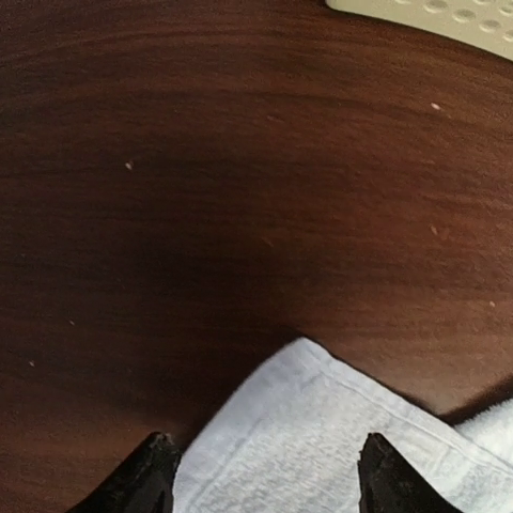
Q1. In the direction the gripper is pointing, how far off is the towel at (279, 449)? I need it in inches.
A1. 0.9

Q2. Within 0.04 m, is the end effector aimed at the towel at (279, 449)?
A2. yes

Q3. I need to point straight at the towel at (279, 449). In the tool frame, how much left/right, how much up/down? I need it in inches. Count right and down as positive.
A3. (0.2, 1.1)

